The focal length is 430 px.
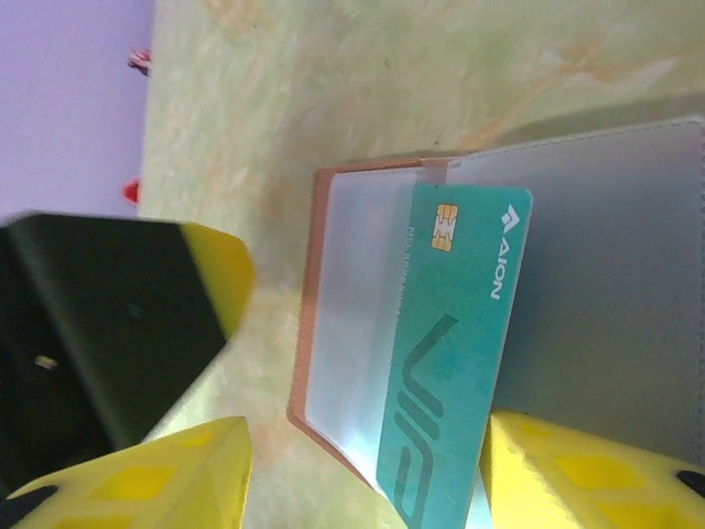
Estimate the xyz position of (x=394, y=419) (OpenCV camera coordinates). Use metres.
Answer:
(0.010, 0.041, 0.113)

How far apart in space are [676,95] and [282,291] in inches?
6.36

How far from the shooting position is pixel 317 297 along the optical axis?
175mm

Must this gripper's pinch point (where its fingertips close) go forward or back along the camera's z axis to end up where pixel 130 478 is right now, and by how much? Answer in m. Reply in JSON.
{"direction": "back", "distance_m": 0.021}

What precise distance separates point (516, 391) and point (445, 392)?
0.02 metres

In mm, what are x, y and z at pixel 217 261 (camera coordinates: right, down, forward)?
(-40, -1, 123)

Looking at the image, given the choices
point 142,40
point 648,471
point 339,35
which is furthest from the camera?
point 142,40

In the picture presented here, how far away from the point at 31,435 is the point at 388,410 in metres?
0.08

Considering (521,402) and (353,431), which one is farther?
(353,431)

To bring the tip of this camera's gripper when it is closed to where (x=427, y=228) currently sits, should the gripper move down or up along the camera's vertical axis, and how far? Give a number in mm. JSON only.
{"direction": "up", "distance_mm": 45}

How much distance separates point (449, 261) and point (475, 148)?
0.04 metres

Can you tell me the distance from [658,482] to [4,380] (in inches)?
4.74

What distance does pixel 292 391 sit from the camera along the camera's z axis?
19.0cm

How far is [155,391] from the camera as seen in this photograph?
10.4cm

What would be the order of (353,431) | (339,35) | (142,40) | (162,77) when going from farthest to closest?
(142,40) > (162,77) > (339,35) > (353,431)

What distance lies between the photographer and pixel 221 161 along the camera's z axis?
0.28 m

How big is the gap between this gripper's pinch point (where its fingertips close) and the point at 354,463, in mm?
66

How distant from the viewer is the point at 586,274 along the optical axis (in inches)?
3.61

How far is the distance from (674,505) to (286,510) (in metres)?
0.17

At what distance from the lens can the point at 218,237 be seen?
12.7 cm

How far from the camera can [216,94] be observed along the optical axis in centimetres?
30.2

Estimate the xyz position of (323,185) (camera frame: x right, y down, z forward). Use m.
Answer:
(-0.014, -0.034, 0.181)

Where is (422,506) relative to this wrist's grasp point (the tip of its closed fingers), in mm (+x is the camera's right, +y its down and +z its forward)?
(14, 21, 8)

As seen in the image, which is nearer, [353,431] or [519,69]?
[519,69]

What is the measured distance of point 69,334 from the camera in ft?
0.31

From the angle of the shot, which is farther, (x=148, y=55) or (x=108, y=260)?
(x=148, y=55)

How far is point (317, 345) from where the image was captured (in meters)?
0.17
